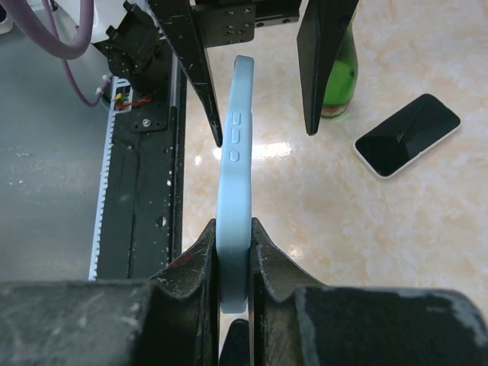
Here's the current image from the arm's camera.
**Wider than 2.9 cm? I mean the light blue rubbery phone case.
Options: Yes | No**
No

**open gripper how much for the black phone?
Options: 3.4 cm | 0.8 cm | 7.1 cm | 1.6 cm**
7.1 cm

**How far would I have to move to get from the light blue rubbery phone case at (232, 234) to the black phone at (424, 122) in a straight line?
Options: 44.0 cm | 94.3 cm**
44.0 cm

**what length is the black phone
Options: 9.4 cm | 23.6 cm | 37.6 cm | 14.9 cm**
14.9 cm

